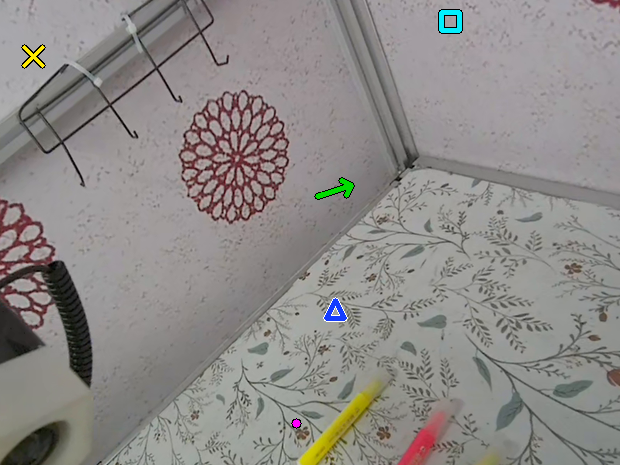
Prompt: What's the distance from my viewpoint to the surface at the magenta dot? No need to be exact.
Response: 0.56 m

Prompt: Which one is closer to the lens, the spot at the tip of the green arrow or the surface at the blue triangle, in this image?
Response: the surface at the blue triangle

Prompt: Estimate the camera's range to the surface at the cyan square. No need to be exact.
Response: 0.67 m

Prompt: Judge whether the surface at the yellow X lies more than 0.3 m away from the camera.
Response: yes

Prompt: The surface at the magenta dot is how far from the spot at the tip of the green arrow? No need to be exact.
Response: 0.41 m

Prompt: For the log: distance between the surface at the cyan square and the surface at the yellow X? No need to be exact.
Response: 0.49 m

